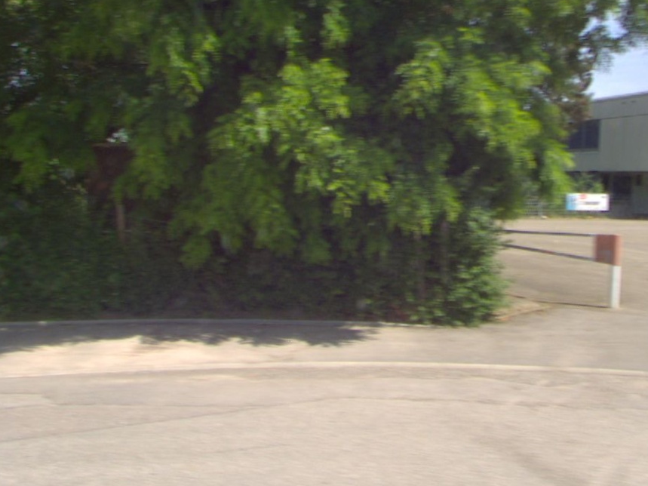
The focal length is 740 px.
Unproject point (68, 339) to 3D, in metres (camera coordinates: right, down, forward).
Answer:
(-3.04, 1.11, 8.89)

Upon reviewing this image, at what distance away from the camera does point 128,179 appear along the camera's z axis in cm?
965

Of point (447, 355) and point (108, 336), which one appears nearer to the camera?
point (447, 355)

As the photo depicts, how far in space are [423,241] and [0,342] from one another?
5382 mm

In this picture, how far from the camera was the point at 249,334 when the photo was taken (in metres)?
9.21

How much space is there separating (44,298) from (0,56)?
3.05m

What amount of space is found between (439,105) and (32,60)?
6939 millimetres

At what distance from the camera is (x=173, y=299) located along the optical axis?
10.4 meters

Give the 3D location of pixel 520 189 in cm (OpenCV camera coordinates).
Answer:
(319, -84, 1196)

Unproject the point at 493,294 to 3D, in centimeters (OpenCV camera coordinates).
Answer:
(222, 66, 968)

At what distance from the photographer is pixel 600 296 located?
11.6 meters

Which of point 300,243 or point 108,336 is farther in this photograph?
point 300,243

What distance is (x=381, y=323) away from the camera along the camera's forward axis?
970 centimetres

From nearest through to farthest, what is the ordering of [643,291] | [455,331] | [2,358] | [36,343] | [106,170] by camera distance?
[2,358] < [36,343] < [455,331] < [106,170] < [643,291]

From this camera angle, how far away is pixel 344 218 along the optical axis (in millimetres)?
9439

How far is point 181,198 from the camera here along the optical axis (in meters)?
9.90

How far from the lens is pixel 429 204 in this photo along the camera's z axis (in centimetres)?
856

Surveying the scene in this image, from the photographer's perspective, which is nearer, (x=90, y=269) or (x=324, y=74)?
(x=324, y=74)

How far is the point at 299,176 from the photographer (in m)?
9.55

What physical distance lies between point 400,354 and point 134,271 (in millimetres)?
4072

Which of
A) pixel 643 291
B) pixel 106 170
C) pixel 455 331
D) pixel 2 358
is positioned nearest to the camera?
pixel 2 358

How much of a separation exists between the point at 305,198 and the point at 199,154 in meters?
1.49

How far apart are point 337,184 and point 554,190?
15.6 feet
